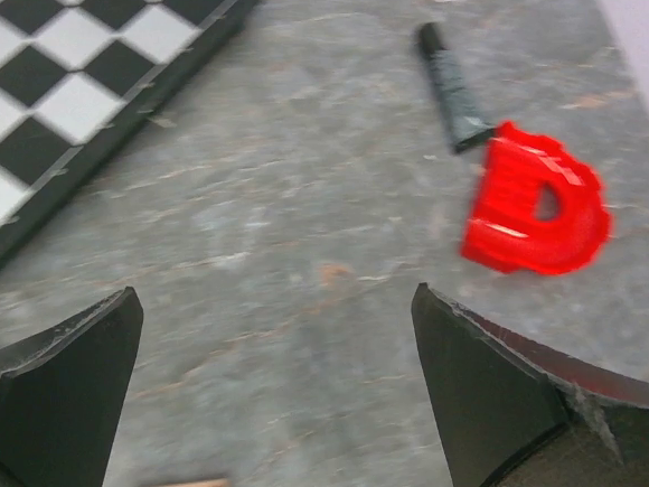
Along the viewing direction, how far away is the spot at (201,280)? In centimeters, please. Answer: 26.1 cm
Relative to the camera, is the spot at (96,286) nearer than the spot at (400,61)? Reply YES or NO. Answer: YES
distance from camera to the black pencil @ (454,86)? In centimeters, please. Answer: 32.6 cm
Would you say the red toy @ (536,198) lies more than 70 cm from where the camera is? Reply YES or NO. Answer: NO
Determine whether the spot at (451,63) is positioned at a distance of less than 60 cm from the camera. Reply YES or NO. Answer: YES
